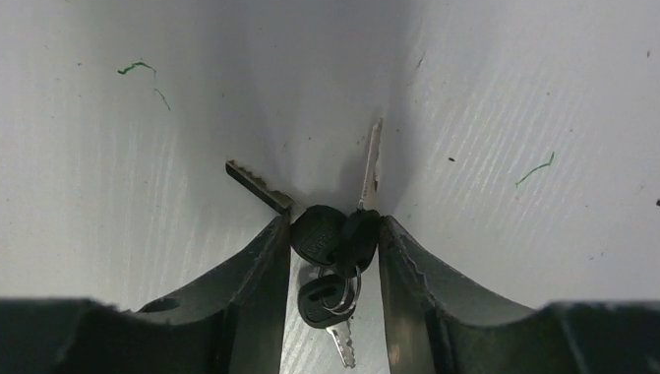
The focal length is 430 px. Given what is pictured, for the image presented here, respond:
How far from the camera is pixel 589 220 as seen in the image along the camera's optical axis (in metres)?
0.16

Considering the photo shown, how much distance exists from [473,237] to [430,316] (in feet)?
0.33

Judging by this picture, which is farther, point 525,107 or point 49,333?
point 525,107

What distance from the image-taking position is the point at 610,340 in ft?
0.11

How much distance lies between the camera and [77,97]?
0.13 metres

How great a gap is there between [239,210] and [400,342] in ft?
0.25

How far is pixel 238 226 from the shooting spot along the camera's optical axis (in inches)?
6.06

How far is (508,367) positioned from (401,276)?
4.9 cm

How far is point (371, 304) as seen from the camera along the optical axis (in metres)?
0.17

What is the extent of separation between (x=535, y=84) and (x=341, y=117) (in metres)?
0.06

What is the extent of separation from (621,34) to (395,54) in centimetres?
7.1

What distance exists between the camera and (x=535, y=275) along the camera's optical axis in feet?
0.56

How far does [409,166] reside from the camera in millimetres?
146

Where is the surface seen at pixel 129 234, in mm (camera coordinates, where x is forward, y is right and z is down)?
(154, -72, 17)

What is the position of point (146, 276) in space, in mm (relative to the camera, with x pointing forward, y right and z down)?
(162, -69, 34)

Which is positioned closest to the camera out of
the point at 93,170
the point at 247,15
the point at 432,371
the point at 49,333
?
the point at 49,333

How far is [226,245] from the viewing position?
158 mm

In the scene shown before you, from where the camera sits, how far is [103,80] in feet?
0.42

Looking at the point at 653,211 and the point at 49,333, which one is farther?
the point at 653,211

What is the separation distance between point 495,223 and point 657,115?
0.214 feet

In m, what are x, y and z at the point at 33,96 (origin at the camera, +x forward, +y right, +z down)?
(0.130, -0.091, -0.028)

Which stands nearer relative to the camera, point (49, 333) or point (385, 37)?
point (49, 333)

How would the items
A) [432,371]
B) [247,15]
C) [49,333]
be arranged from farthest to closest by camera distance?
1. [247,15]
2. [432,371]
3. [49,333]
